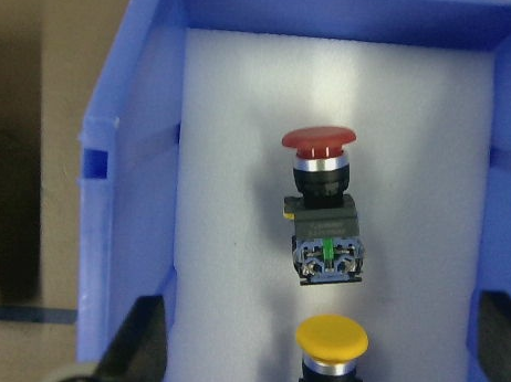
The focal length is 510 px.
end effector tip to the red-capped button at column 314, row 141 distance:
10.8 cm
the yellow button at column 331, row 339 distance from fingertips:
12.4 cm
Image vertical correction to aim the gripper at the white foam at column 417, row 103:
Up
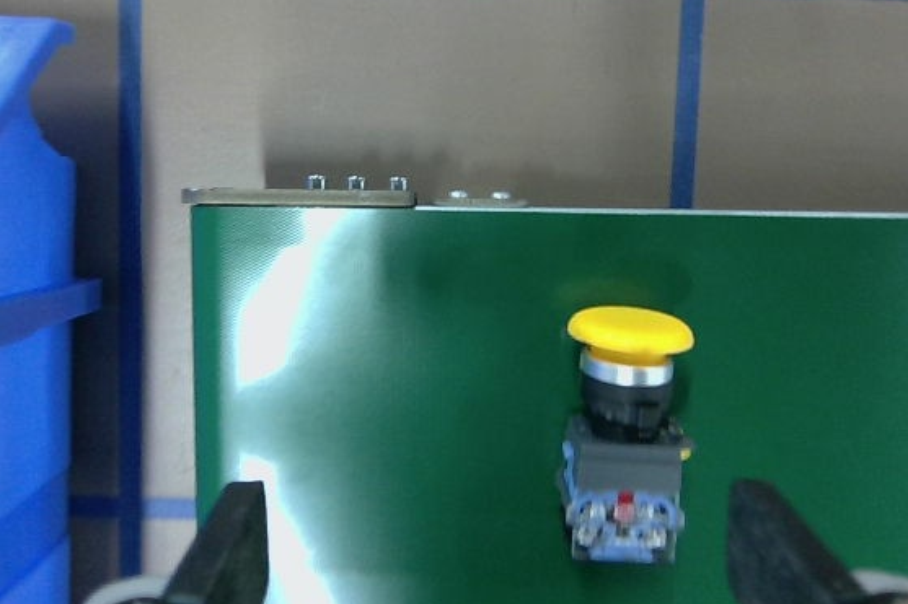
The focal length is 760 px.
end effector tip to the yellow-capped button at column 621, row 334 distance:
10.7 cm
